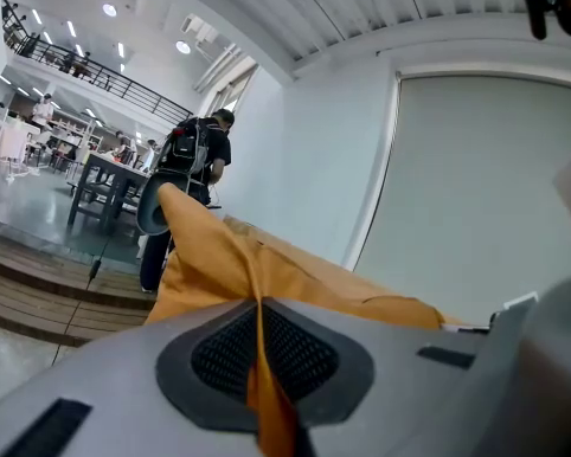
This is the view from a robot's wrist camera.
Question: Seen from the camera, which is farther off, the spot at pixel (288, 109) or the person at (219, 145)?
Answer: the spot at pixel (288, 109)

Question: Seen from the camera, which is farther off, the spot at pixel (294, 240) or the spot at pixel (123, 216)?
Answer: the spot at pixel (123, 216)

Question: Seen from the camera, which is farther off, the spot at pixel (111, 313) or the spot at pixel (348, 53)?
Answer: the spot at pixel (348, 53)

